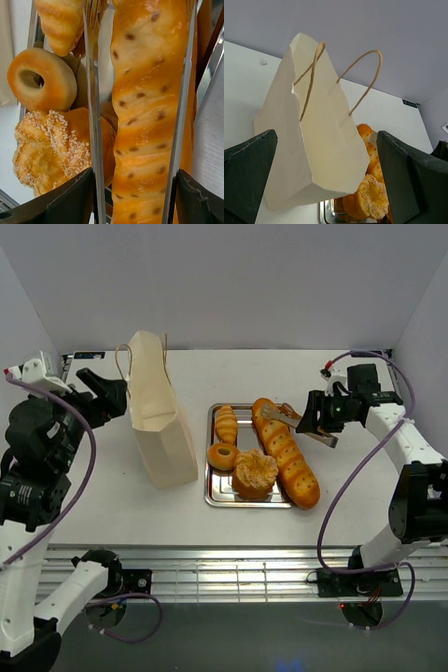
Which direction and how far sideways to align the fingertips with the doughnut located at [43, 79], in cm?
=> left by 12.8
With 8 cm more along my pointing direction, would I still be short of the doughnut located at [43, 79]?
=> Yes.
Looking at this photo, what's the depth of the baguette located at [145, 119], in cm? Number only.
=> 22.0
